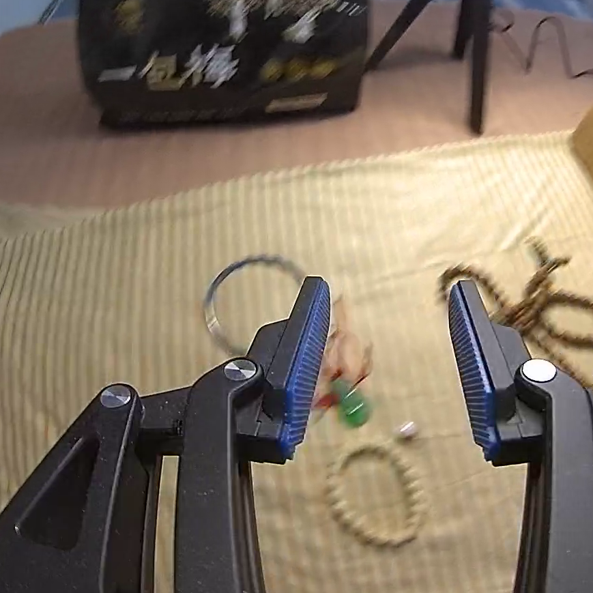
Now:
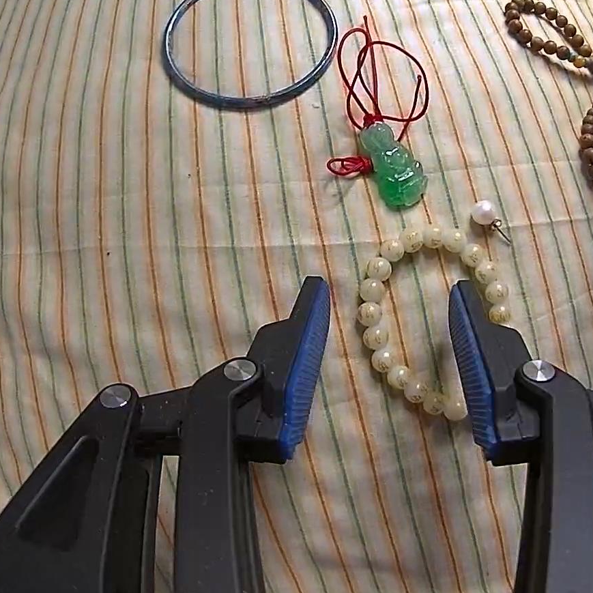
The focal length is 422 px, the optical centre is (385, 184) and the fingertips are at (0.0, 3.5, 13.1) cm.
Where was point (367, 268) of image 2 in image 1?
[330, 460]
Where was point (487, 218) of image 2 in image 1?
[408, 432]
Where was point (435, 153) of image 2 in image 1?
[377, 393]
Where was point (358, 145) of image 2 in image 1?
[329, 388]
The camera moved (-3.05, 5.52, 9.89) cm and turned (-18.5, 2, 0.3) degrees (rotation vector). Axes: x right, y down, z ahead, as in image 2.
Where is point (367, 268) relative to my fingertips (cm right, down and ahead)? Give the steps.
In image 1: (330, 460)
Lens distortion: too large to triangulate
Estimated depth ≈ 13.2 cm
Right of the camera = (x - centre x) * depth / focal length = (367 - 385) * 13.2 / 422 = -0.6 cm
Down from the camera = (y - centre y) * depth / focal length = (268 - 184) * 13.2 / 422 = 2.6 cm
From the fingertips = (right, down, depth) - fingertips = (-0.6, 2.6, 13.2) - (0.0, 3.5, 13.1) = (-0.6, -0.9, 0.1) cm
Between the fingers? yes
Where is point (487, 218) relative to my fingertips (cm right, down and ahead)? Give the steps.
In image 1: (408, 432)
Lens distortion: large, but it mostly cancels out here
With the camera's turn undone = (408, 432) rotated by (18.5, -2, -0.3) degrees = (392, 273)
Shift in x = 392 - 487 = -95 px
Pixels from centre = 392 - 385 = 7 px
Depth = (focal length * move right - pixels from centre * move ahead) / shift = (422 * (-3.05) - 7 * 9.89) / (-95) = (-1287.1 - 69.23) / (-95) = -1356.33 / (-95) = 14.3 cm
Right of the camera = (x - centre x) * depth / focal length = (487 - 385) * 14.3 / 422 = 3.5 cm
Down from the camera = (y - centre y) * depth / focal length = (218 - 184) * 14.3 / 422 = 1.2 cm
From the fingertips = (right, down, depth) - fingertips = (3.5, 1.2, 14.3) - (0.0, 3.5, 13.1) = (3.5, -2.3, 1.2) cm
Between the fingers? no
